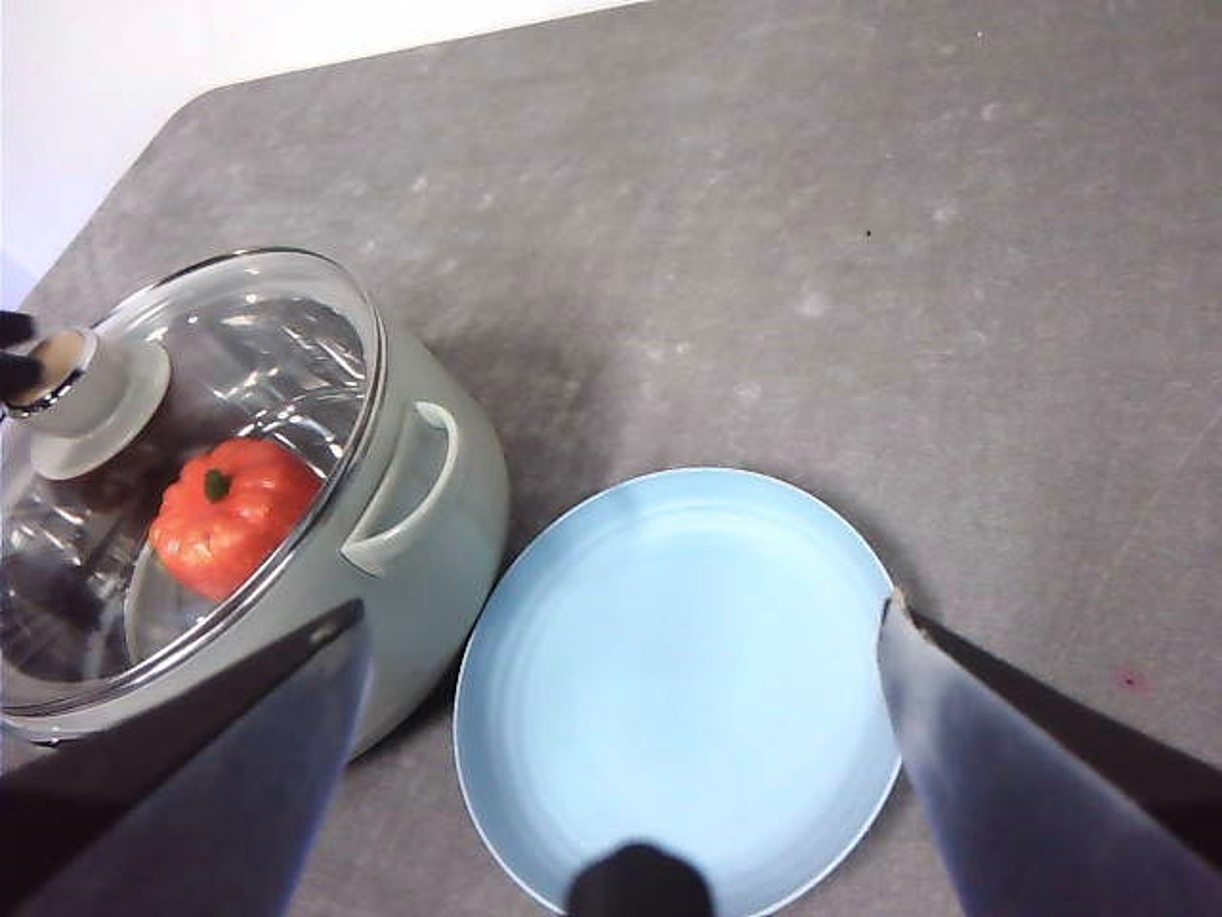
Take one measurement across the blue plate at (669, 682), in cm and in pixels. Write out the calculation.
True size ≈ 16.8 cm
Edges: (676, 470), (676, 853)
Apparent size = 853 − 470 = 383 px
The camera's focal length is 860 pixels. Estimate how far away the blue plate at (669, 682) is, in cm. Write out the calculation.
Depth = focal length × true size / apparent size = 860 × 16.8 / 383 = 37.7 cm
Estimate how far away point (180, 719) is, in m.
0.09
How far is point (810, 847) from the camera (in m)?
0.32
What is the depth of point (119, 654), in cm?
44.2
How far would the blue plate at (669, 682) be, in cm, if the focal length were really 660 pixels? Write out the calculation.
Depth = focal length × true size / apparent size = 660 × 16.8 / 383 = 29.0 cm
